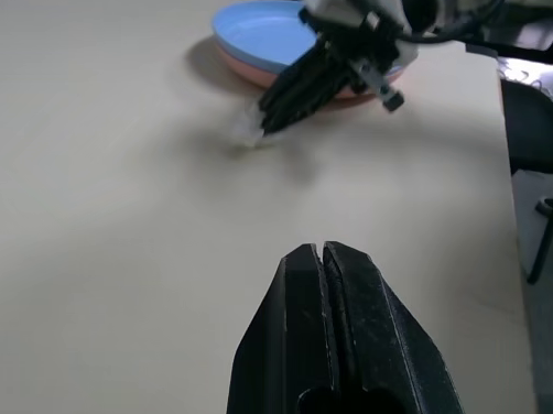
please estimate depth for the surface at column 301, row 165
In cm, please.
30.7

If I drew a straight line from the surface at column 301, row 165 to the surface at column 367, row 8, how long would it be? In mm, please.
113

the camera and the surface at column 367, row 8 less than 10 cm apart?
No

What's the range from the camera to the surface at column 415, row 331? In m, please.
0.068

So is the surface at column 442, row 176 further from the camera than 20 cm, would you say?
Yes

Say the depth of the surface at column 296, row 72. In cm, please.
28.9

